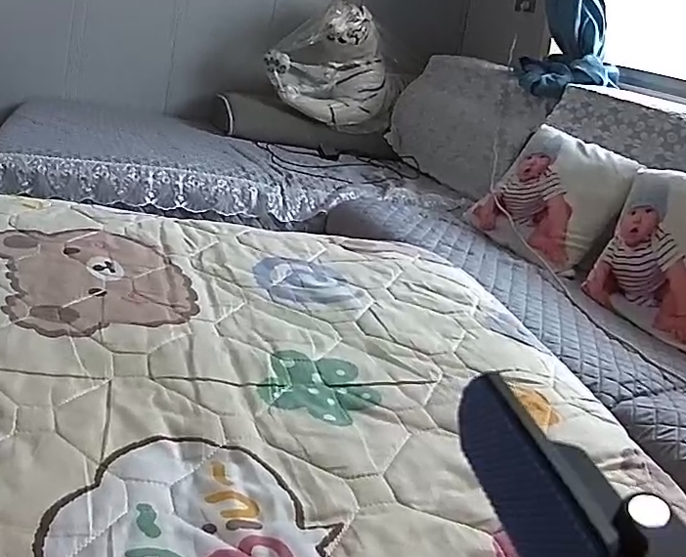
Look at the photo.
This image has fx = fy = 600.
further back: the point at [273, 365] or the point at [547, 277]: The point at [547, 277].
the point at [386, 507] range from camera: 35 centimeters.
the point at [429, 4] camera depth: 262 centimeters.
